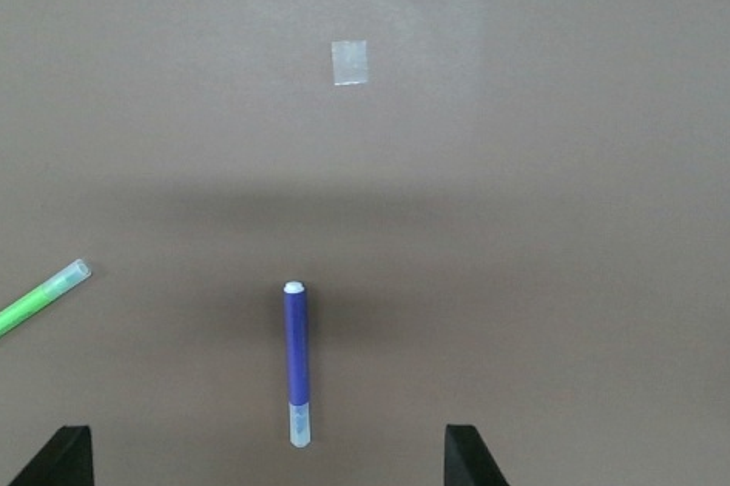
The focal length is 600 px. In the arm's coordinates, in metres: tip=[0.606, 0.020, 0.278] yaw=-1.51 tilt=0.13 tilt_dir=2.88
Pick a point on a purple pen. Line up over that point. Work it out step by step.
Purple pen: at (297, 354)
Spot straight below the gripper: (308, 218)
Error right in the image ≈ -0.010 m
Error up in the image ≈ -0.104 m
Image right, in the arm's axes = (cos(yaw), sin(yaw)) = (cos(-1.51), sin(-1.51)) = (0.061, -0.998)
Image up, in the arm's axes = (-sin(yaw), cos(yaw)) = (0.998, 0.061)
Move = error right * image right + error up * image up = -0.010 * (0.061, -0.998) + (-0.104) * (0.998, 0.061) = (-0.104, 0.004) m
New position = tip + move = (0.606, 0.020) + (-0.104, 0.004) = (0.502, 0.024) m
Distance to move = sqrt((-0.104)^2 + 0.004^2) = 0.104 m
Lined up before moving (within 0.02 m)? 0.104 >= 0.02, so no
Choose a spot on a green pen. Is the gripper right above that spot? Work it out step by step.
Green pen: at (47, 292)
Spot straight below the gripper: (308, 218)
Error right in the image ≈ -0.201 m
Error up in the image ≈ -0.054 m
Image right, in the arm's axes = (cos(yaw), sin(yaw)) = (cos(-1.51), sin(-1.51)) = (0.061, -0.998)
Image up, in the arm's axes = (-sin(yaw), cos(yaw)) = (0.998, 0.061)
Move = error right * image right + error up * image up = -0.201 * (0.061, -0.998) + (-0.054) * (0.998, 0.061) = (-0.066, 0.197) m
New position = tip + move = (0.606, 0.020) + (-0.066, 0.197) = (0.540, 0.217) m
Distance to move = sqrt((-0.066)^2 + 0.197^2) = 0.208 m
Lined up (within 0.02 m)? 0.208 >= 0.02, so no
